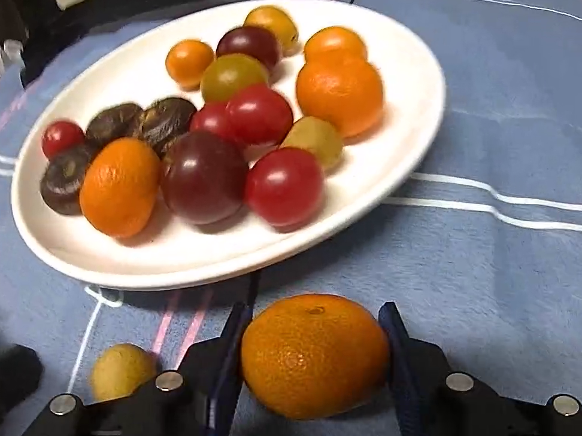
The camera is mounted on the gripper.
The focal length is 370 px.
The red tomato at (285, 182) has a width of 3.0 cm.
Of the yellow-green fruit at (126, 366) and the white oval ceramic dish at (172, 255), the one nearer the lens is the yellow-green fruit.
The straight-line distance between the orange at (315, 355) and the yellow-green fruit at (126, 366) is 7.3 cm.
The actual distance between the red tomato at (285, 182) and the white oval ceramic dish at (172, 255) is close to 6.1 cm.
